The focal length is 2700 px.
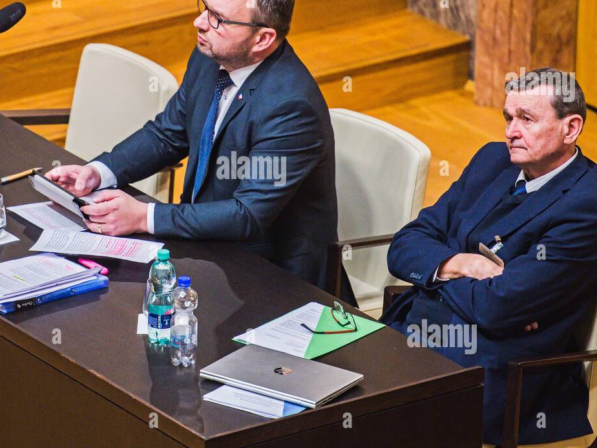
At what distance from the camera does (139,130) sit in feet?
26.0

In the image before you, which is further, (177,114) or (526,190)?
(177,114)

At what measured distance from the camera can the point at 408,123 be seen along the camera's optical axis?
12.3 meters

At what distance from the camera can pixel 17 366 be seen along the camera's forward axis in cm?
598

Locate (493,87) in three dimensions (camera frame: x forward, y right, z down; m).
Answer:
(12.62, 0.91, -0.64)

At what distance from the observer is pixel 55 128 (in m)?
11.2

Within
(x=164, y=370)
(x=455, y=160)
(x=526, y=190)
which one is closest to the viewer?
(x=164, y=370)

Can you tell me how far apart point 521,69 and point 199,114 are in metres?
4.97

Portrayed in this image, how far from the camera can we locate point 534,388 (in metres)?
6.42

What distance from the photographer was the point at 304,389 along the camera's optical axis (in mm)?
5375

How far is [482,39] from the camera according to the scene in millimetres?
12603

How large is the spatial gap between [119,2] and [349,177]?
4.45 meters

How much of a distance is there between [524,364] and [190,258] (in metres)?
1.02

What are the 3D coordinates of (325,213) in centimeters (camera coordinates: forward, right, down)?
(741, 8, -3)

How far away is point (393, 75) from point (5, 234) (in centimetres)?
599

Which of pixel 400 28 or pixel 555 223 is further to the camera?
pixel 400 28

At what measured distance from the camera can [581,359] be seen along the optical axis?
618 cm

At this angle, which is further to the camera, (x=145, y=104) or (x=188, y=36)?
(x=188, y=36)

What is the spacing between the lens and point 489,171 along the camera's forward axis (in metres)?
6.98

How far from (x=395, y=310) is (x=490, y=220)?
1.31ft

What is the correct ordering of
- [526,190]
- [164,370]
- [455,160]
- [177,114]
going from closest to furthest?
[164,370] → [526,190] → [177,114] → [455,160]

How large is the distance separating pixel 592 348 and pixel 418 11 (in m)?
7.09

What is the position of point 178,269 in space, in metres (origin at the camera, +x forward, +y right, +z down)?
(6.52, -0.29, 0.11)
